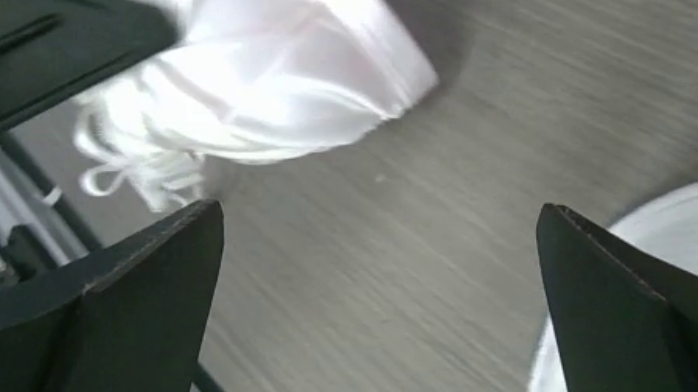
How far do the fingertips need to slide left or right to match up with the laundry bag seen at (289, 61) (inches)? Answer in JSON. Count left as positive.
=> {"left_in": 1.2}
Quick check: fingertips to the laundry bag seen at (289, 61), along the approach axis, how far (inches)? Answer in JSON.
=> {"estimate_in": 2.9}
